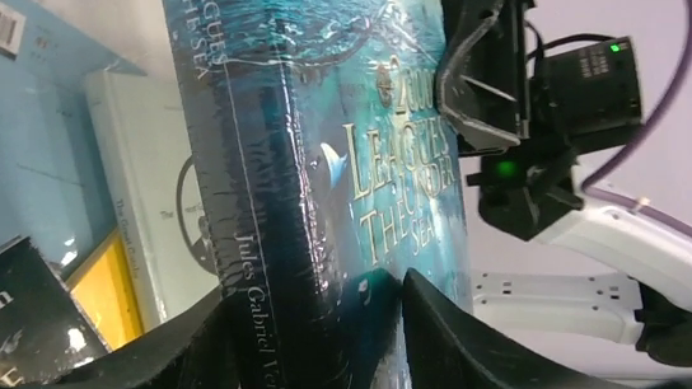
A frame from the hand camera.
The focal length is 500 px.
**Suppose the lens is sharp at the distance of the navy book at pixel <304, 10>. Is the light blue book at pixel <8, 167> blurry from being behind the focus or in front of the focus?
Options: in front of the focus | behind the focus**
behind the focus

**Would a small pan to the left move the light blue book at pixel <8, 167> closer to the edge of the picture?
Options: yes | no**
no

**Suppose the navy book at pixel <304, 10> got nudged directly away from the light blue book at pixel <8, 167>. Would it move to the left or right in the image?
Options: left | right**
right

**Suppose a person claims the light blue book at pixel <8, 167> is farther from the lens than the navy book at pixel <304, 10>. Is that person right or wrong?
Options: wrong | right**
right

